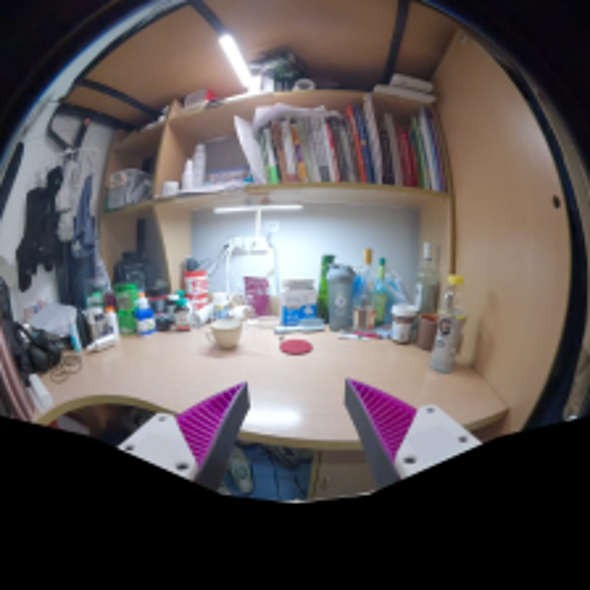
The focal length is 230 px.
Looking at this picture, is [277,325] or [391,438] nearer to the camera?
[391,438]

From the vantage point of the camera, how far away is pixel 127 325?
2.116 ft

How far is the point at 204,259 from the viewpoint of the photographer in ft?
3.539

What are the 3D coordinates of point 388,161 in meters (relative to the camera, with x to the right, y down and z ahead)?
(0.295, -0.422, 0.606)

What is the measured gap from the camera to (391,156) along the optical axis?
1.921ft

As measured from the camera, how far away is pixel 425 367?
20.19 inches

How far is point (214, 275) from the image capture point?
1.096 m

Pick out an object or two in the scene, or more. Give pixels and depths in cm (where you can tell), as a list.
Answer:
- clear tall bottle (446, 327)
- ceiling light (235, 53)
- wooden side panel (514, 238)
- light wooden desk (277, 377): 49.1 cm

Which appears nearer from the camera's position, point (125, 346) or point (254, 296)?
point (125, 346)

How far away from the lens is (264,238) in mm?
1045

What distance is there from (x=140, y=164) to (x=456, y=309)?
1547mm

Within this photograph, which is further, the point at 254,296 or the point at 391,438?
the point at 254,296

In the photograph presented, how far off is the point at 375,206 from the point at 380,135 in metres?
0.393

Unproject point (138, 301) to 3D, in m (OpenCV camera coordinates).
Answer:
(-0.569, 0.029, 0.685)

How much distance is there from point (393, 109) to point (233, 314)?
100.1cm

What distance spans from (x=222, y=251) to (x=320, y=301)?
52.8cm

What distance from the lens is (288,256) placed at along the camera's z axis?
41.55 inches

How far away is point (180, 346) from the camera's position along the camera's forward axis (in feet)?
2.021
